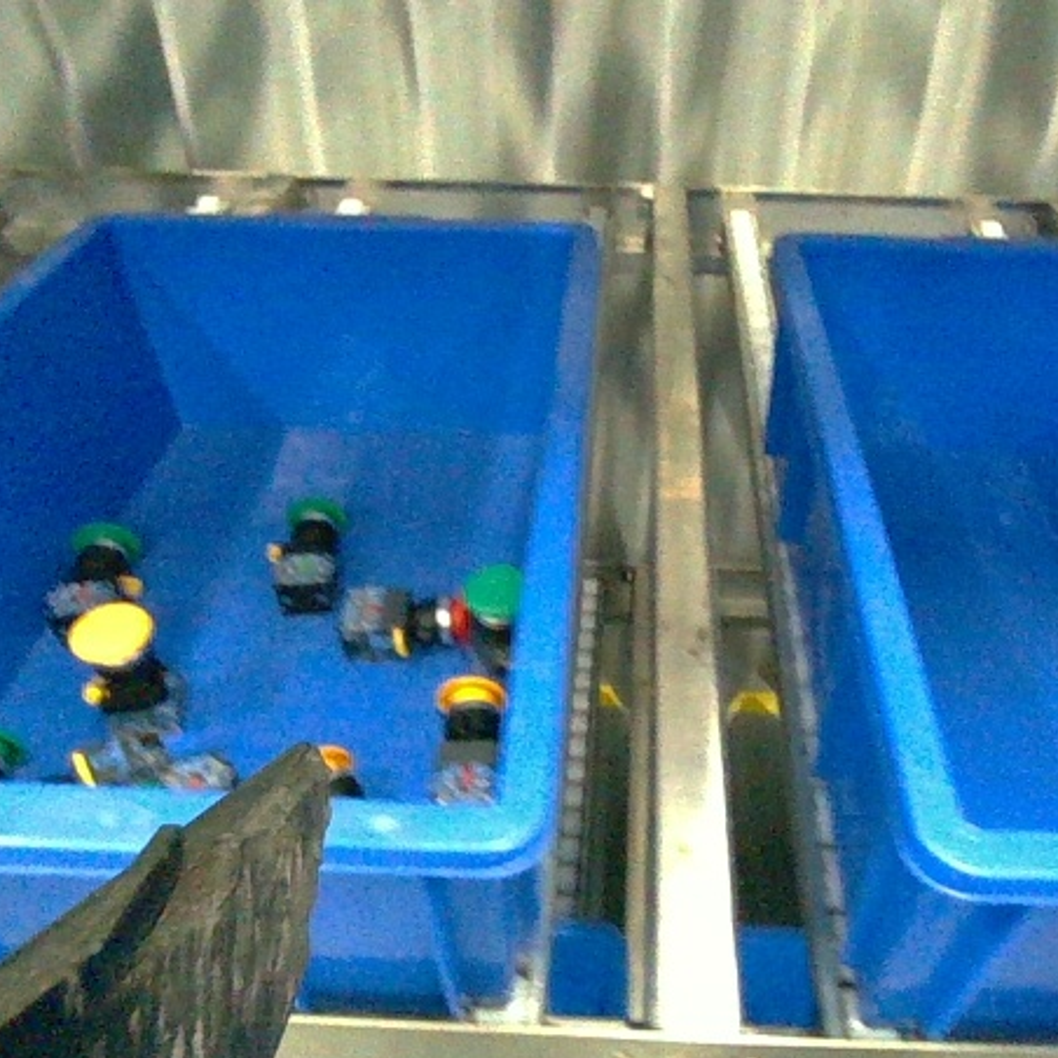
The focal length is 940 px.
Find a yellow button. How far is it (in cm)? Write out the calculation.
Location: (111, 637)
Opposite edges: (69, 635), (153, 635)
Apparent size = 153 − 69 = 84 px
Real size ≈ 4.6 cm
Distance from the camera = focal length × real size ÷ apparent size = 940 × 4.6 ÷ 84 = 51.5 cm
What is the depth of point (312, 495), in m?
0.690
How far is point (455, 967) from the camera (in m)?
0.380
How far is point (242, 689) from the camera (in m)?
0.538
